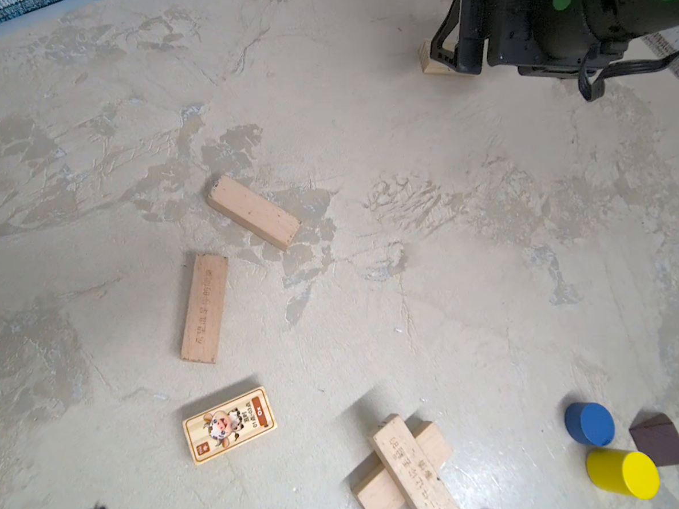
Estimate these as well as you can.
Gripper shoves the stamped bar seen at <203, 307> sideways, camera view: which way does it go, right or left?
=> left
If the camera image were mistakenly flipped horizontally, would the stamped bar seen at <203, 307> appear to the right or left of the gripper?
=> right
